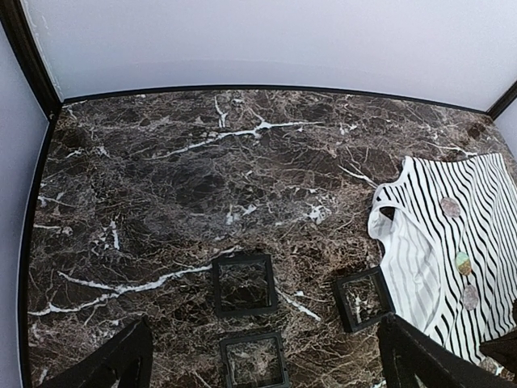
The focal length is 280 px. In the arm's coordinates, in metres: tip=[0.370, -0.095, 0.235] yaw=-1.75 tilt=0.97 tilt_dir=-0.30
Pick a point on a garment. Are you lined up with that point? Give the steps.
Garment: at (420, 267)
Going straight down, the gripper lands at: (226, 342)
Gap right in the picture ≈ 0.279 m
Gap up in the picture ≈ 0.084 m
Picture right, in the arm's axes = (cos(yaw), sin(yaw)) = (cos(-1.75), sin(-1.75)) = (-0.178, -0.984)
Picture up, in the arm's axes = (-sin(yaw), cos(yaw)) = (0.984, -0.178)
Move = gap right × picture right + gap up × picture up = 0.279 × (-0.178, -0.984) + 0.084 × (0.984, -0.178) = (0.033, -0.289) m
Target = tip + move = (0.370, -0.095) + (0.033, -0.289) = (0.403, -0.384) m
Length of the move = √(0.033² + (-0.289)²) = 0.291 m
Lined up (within 0.02 m)? 0.291 ≥ 0.02, so no
